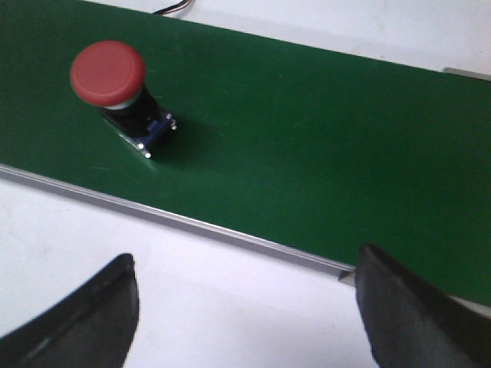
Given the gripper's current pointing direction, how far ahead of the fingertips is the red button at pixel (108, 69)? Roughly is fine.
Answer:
0.09 m
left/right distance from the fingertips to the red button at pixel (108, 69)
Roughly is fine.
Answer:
left 0.07 m
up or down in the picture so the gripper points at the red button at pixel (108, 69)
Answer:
up
